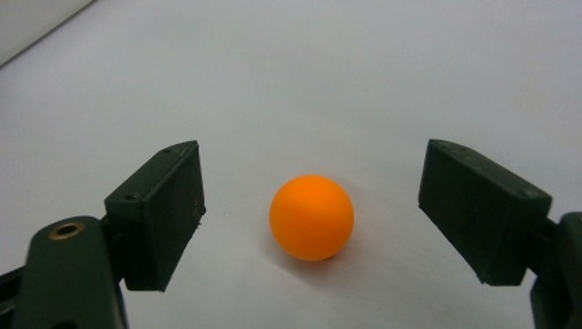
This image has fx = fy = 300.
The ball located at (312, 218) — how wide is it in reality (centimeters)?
It measures about 3.9 centimeters.
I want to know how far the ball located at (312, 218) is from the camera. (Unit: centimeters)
About 13.2 centimeters.
